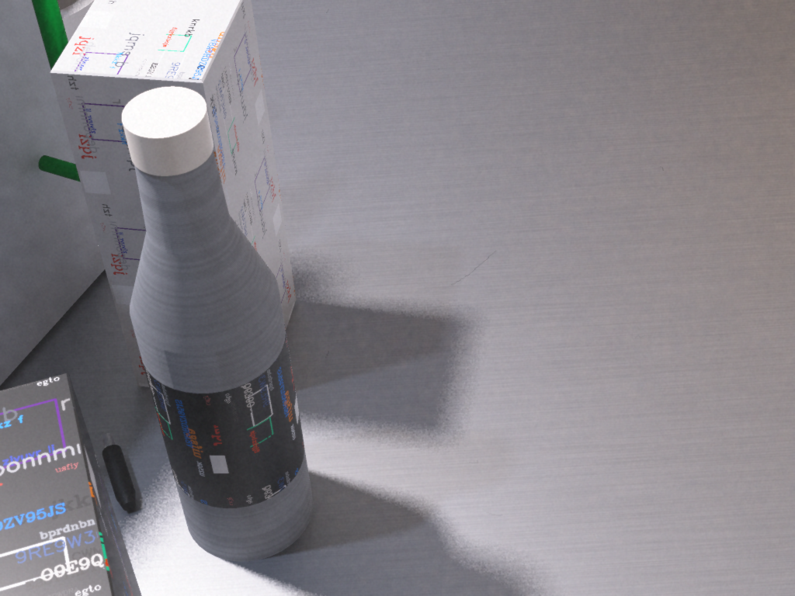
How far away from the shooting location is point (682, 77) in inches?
34.37

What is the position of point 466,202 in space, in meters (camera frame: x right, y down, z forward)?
(0.040, -0.055, 0.799)

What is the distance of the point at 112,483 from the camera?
656 mm

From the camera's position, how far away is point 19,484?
18.19 inches

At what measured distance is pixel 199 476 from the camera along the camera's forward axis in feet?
1.93

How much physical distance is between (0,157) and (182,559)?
21.0 cm

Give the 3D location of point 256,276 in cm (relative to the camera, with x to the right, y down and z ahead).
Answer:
(-5.5, -0.8, 53.8)

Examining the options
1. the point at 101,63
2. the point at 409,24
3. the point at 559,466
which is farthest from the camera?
the point at 409,24

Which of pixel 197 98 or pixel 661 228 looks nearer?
pixel 197 98

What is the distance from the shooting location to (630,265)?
75.4cm

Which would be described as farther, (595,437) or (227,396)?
(595,437)

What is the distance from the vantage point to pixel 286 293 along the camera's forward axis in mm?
727

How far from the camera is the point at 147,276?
0.53 meters

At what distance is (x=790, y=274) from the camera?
742mm

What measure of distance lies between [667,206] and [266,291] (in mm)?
321

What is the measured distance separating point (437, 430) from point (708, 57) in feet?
1.16

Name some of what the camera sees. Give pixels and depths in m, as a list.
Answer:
- bottle (213, 341): 0.531 m

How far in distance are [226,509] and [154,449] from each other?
3.59 inches
